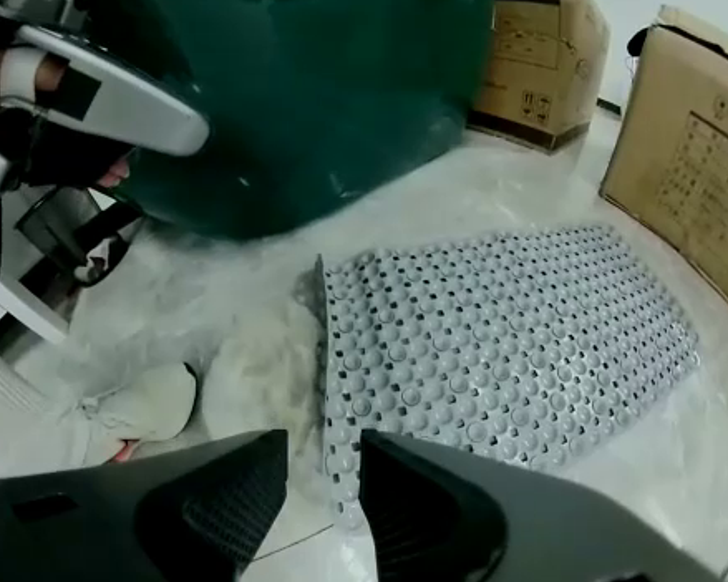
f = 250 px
the camera and the spot at (x=174, y=247) less than 44 inches apart?
[A] Yes
[B] No
A
What's the depth of the mat located at (x=504, y=339) in this frame?
[A] 16.4 inches
[B] 11.6 inches
B
does the spot at (x=486, y=97) exceed 20 inches in distance from the camera
[A] No
[B] Yes
B
